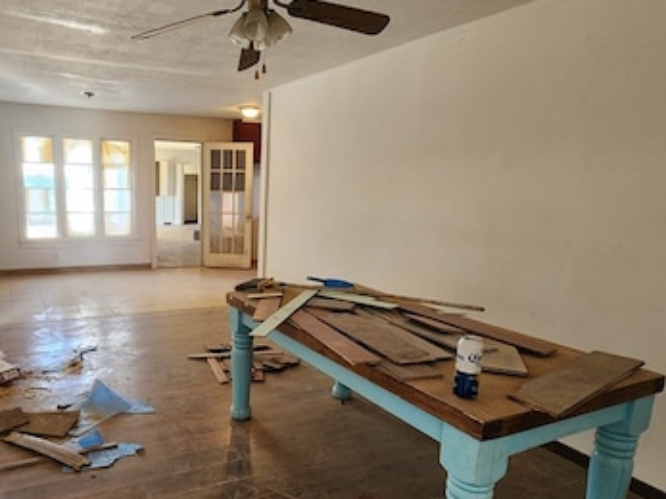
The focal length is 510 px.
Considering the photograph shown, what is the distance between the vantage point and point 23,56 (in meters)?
3.85

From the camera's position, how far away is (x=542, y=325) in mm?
2930

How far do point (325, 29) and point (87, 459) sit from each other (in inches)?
116

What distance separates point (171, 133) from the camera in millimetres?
7424

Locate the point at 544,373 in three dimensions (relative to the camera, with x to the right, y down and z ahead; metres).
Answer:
(0.68, 0.42, 1.82)

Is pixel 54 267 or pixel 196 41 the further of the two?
pixel 54 267

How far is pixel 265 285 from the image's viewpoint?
9.27 ft

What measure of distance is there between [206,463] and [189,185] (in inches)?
475

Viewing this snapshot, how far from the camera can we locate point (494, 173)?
3202 millimetres

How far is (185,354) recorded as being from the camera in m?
3.83

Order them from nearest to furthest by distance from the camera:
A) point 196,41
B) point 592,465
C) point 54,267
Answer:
1. point 592,465
2. point 196,41
3. point 54,267

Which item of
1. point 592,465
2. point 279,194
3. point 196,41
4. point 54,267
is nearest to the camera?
point 592,465

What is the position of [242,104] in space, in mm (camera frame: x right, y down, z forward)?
(-1221, -1841, 6591)

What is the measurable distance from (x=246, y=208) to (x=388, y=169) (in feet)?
13.9

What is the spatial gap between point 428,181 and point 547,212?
90cm

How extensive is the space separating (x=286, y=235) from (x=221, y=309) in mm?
1052

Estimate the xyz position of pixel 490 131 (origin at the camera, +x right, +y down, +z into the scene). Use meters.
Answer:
(0.87, -0.67, 3.23)

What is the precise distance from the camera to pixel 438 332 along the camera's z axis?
84.2 inches

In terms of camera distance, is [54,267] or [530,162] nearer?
[530,162]

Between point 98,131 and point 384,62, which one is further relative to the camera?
point 98,131

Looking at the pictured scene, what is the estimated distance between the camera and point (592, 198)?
9.01ft

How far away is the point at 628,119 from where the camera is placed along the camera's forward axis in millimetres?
2610

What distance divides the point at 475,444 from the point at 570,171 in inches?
72.3
